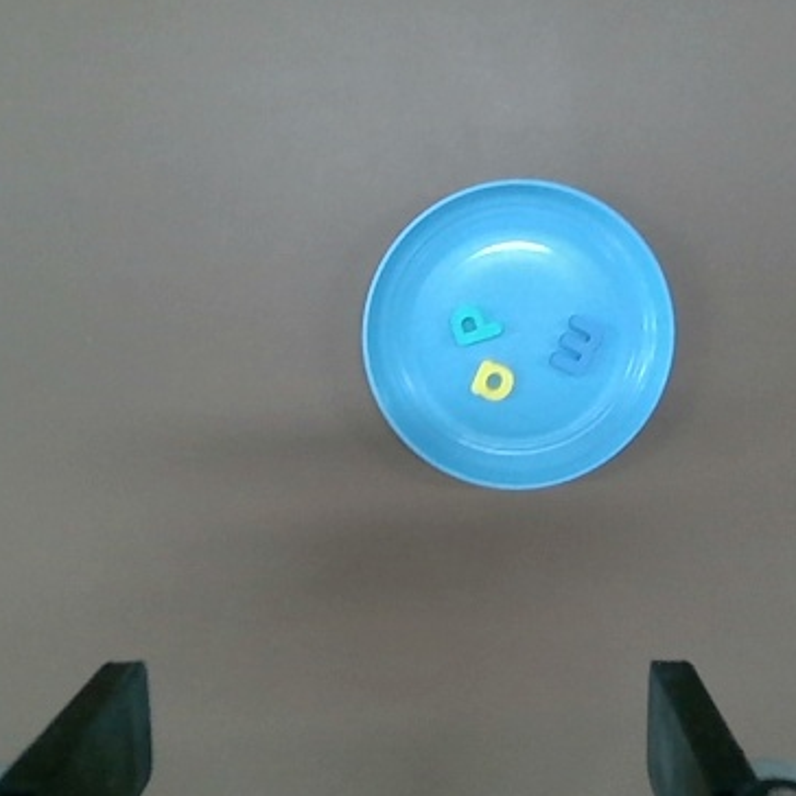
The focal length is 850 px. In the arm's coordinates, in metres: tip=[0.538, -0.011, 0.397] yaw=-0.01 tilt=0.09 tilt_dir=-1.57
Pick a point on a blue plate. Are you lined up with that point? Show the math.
Blue plate: pixel (519, 333)
Where the gripper would land: (439, 348)
Offset right in the picture ≈ 0.052 m
Offset up in the picture ≈ 0.009 m
Picture right, in the arm's axes = (cos(yaw), sin(yaw)) = (cos(-0.01), sin(-0.01)) = (1.000, -0.010)
Picture up, in the arm's axes = (-sin(yaw), cos(yaw)) = (0.010, 1.000)
Move = offset right × picture right + offset up × picture up = 0.052 × (1.000, -0.010) + 0.009 × (0.010, 1.000) = (0.052, 0.008) m
Target = tip + move = (0.538, -0.011) + (0.052, 0.008) = (0.590, -0.003) m
Distance to move = √(0.052² + 0.008²) = 0.053 m
Lined up (within 0.02 m)? 0.053 ≥ 0.02, so no
